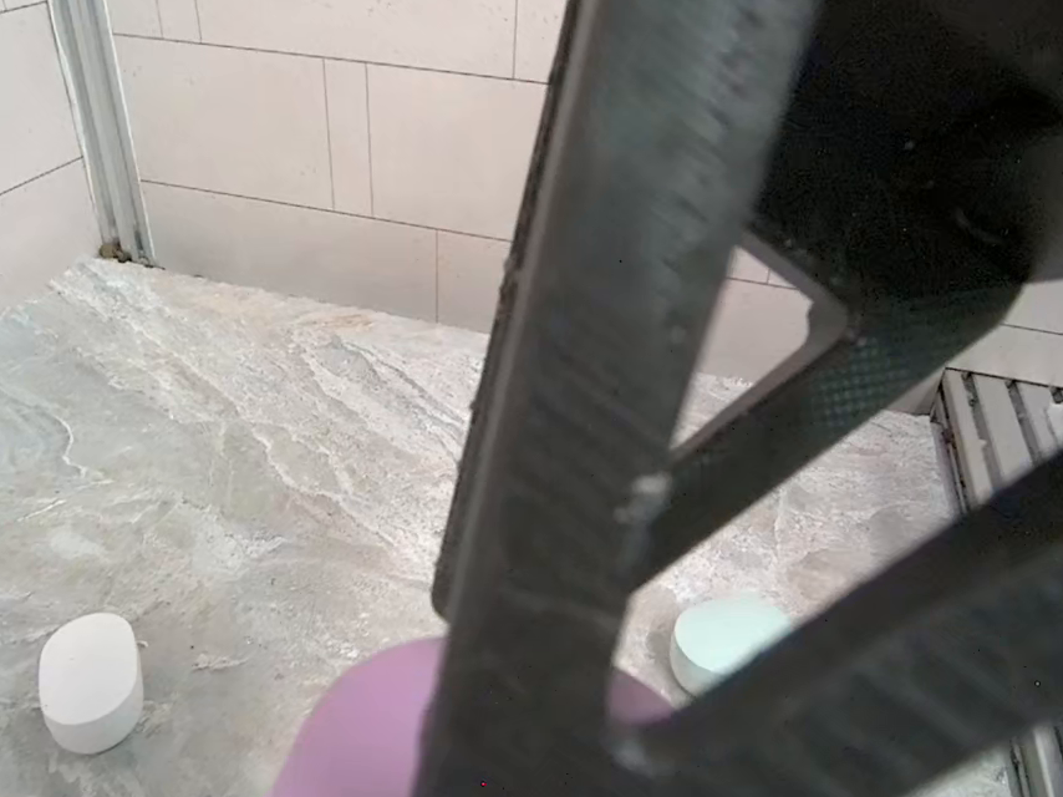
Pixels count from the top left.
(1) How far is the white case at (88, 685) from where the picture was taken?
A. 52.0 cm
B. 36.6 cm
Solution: B
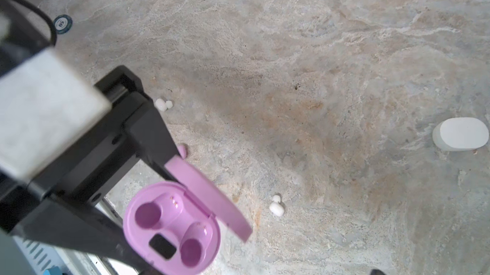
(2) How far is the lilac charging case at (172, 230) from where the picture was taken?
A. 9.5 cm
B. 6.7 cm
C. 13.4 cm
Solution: C
